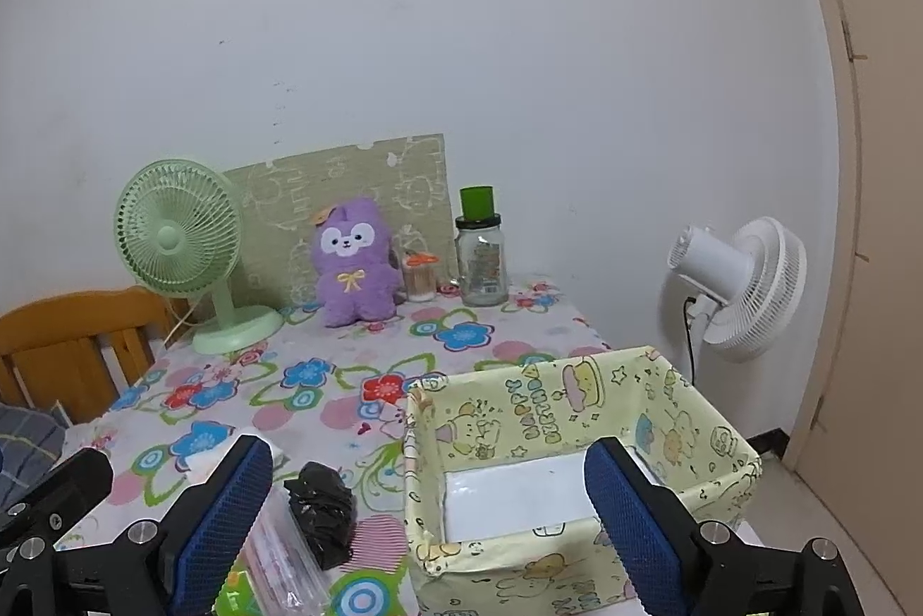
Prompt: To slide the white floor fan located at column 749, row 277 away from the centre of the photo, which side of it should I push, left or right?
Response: left

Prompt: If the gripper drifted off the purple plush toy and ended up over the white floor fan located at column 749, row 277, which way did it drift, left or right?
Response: right

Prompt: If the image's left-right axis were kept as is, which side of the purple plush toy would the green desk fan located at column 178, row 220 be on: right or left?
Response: left

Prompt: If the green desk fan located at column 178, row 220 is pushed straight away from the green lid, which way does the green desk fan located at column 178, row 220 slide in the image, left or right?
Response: left

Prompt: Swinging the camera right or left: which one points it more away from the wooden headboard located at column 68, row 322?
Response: right

